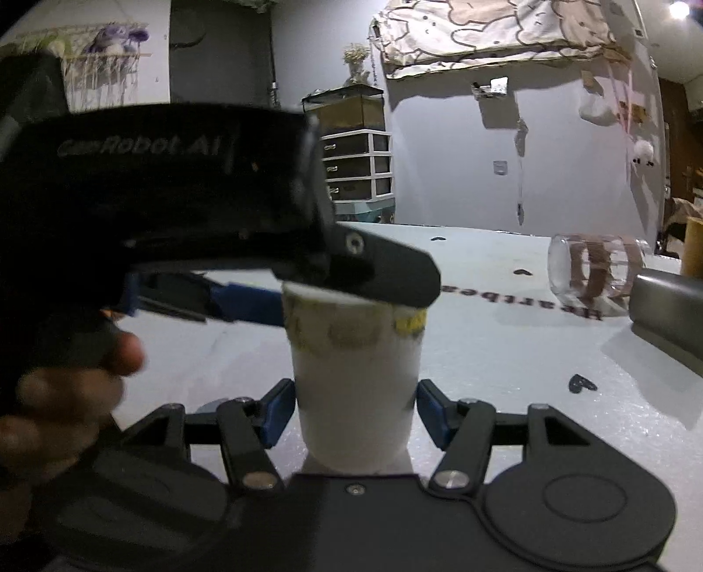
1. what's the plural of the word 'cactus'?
cacti or cactuses
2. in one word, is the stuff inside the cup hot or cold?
can't tell
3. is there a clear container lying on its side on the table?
yes, a clear container with brownish bands is lying on its side.
4. please estimate depth for the surface at (464, 410)
I need it in cm.
approximately 9.3 cm
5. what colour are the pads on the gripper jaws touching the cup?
the pads on the jaws are dark blue.
6. Give the depth of the surface at (458, 392) relative to the camera. I need it in cm.
approximately 21.5 cm
7. What's the camera's distance to the cup at (356, 387) (cm)?
approximately 11.5 cm
